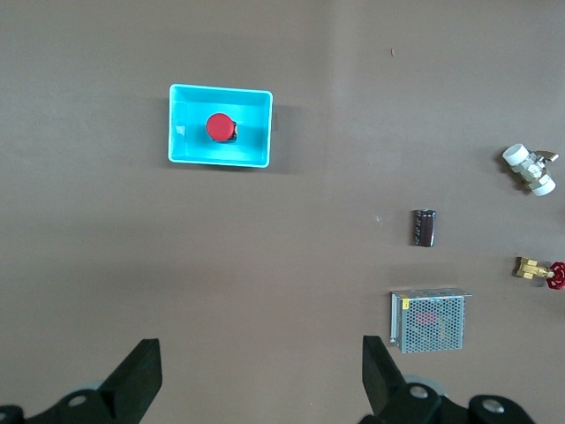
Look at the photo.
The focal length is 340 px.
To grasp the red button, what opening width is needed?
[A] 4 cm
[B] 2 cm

A

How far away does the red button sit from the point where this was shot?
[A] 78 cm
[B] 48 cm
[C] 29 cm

B

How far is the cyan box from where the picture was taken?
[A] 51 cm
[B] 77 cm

A

